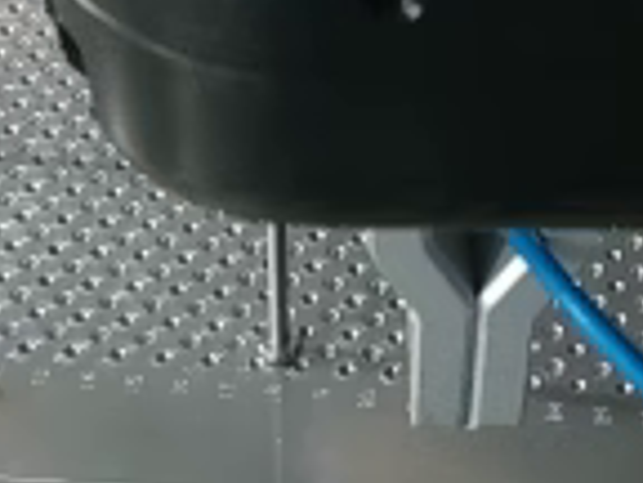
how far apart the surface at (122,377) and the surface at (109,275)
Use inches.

Approx. 2.5 in

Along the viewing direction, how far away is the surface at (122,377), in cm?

Approx. 58.0 cm

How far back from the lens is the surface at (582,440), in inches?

Approx. 22.0 in

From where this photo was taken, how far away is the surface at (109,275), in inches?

Approx. 24.6 in

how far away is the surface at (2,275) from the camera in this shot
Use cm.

Approx. 62.3 cm

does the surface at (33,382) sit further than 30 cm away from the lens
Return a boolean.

True

